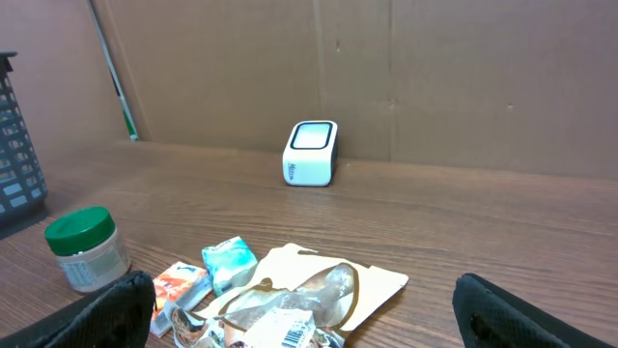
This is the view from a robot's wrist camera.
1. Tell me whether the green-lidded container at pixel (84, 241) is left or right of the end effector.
left
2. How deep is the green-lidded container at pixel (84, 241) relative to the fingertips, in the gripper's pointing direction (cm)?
21.1
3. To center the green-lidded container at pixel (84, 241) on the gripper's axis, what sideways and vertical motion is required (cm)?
25.0 to the left; 14.3 down
